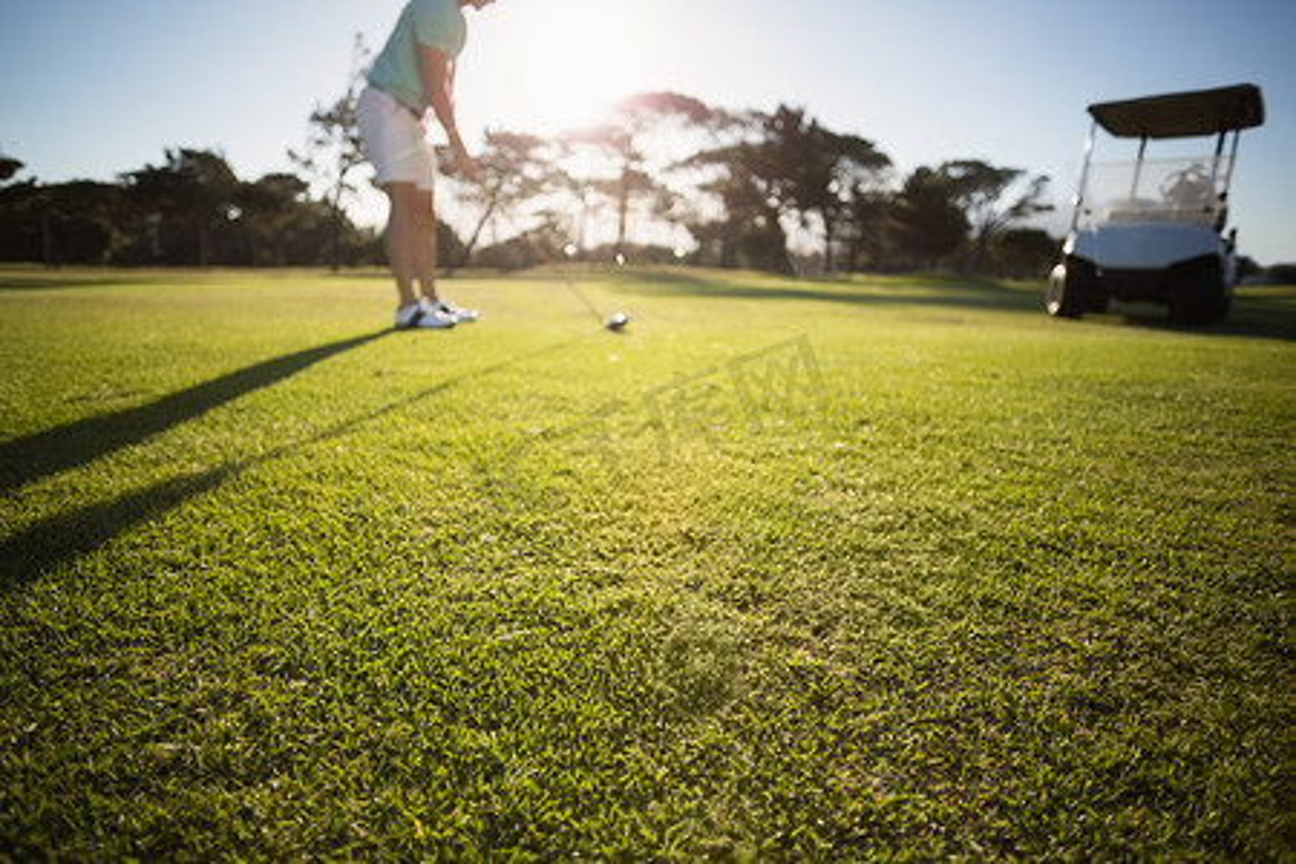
For my depth test, please say which of the golf cart roof and the white golf shorts is the farther object.
[A] the golf cart roof [B] the white golf shorts
-> [A]
what depth is the golf cart at
[A] 4.63 m [B] 6.71 m
-> [A]
With the gripper opened to 0.9 m, will the golf cart fit between the fingers?
[A] No [B] Yes
-> [A]
Roughly how long would you say the white golf shorts is?
[A] 0.25 m [B] 0.14 m [C] 0.47 m [D] 0.07 m
-> [C]
